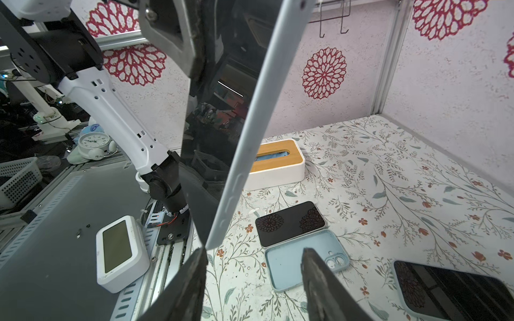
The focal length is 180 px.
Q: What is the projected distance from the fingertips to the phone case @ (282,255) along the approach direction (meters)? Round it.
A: 0.18
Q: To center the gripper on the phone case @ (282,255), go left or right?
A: right
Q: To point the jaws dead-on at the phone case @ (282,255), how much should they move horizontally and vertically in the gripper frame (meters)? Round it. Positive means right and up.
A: 0.05, -0.24
